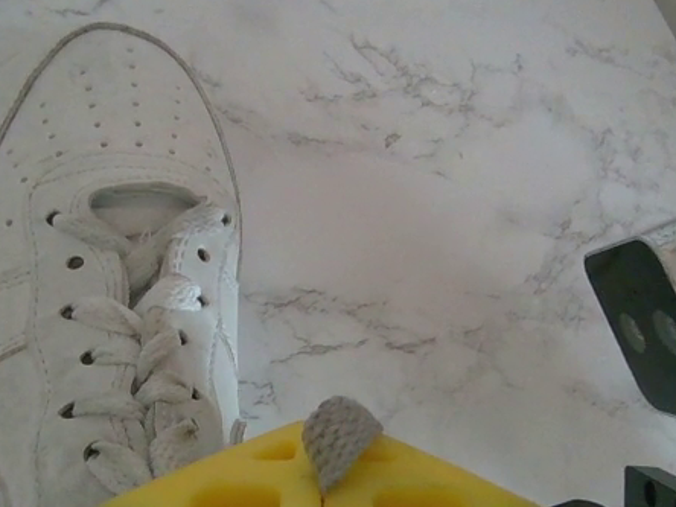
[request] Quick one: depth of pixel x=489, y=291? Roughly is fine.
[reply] approx. 12 inches
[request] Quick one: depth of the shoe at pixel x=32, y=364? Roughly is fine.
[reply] approx. 5 inches
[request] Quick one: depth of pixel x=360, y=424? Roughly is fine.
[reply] approx. 3 inches
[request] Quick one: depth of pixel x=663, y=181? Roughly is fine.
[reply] approx. 18 inches
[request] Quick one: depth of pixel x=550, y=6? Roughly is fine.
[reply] approx. 18 inches
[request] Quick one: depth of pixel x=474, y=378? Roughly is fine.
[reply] approx. 11 inches
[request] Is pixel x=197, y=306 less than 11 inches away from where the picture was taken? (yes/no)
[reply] yes
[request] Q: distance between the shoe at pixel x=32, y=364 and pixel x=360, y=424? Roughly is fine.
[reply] approx. 3 inches
